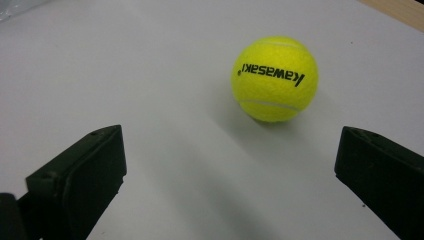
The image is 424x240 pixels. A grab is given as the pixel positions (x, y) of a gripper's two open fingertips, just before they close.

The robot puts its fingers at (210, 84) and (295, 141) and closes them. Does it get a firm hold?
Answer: No

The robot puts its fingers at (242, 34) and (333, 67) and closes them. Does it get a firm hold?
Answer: No

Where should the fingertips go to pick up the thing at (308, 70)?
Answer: [[220, 66], [325, 105]]

